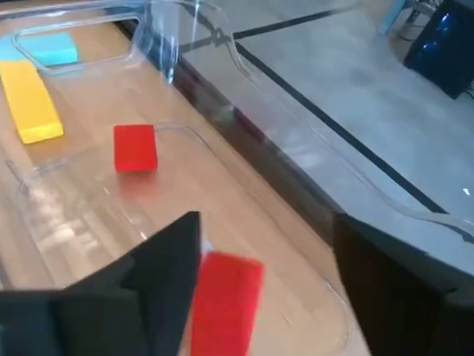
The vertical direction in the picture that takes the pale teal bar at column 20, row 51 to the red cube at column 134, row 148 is down.
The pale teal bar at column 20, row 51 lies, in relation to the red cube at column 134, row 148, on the left side of it in the image.
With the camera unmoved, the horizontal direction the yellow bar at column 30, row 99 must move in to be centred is right.
